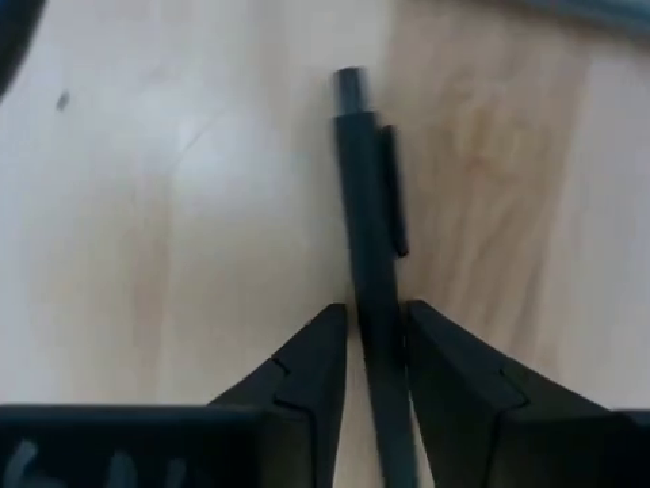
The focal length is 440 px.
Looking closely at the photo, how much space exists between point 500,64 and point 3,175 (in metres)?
0.110

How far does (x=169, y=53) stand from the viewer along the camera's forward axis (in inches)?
3.57

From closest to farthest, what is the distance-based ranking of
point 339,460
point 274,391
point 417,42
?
point 274,391, point 417,42, point 339,460

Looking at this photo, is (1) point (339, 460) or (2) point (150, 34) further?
(1) point (339, 460)

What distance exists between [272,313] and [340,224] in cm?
2.7

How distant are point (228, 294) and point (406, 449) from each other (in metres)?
0.055

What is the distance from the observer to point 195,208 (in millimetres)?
99

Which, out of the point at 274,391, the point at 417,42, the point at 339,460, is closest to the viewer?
the point at 274,391

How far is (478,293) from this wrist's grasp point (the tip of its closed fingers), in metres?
0.026

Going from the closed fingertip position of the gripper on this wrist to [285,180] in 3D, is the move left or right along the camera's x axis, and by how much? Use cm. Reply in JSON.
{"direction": "left", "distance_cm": 2.2}

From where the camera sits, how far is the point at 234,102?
9.2 cm

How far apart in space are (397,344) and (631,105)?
0.070 m

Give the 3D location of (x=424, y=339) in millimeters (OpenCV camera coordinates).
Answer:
(19, 19, 84)

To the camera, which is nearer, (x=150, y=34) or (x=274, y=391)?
(x=274, y=391)

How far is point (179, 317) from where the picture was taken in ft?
0.347

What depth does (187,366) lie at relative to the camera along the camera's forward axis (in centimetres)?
10.9

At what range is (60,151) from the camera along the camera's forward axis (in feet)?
0.318

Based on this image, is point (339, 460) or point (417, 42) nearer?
point (417, 42)

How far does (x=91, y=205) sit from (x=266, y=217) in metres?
0.040

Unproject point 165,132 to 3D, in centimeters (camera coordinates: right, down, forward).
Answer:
(-3.4, -2.4, 9.5)

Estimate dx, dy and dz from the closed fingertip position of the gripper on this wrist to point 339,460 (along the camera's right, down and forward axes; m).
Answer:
(-0.009, 0.036, 0.003)

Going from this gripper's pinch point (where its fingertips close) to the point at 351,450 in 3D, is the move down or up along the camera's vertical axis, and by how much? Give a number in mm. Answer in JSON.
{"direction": "down", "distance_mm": 32}

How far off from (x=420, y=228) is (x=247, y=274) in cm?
4.1

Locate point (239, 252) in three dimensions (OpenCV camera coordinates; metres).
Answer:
(-0.020, 0.002, 0.101)

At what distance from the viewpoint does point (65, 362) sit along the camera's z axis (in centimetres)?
11.1

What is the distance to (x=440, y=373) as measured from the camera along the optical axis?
75mm

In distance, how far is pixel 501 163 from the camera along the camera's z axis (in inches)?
3.65
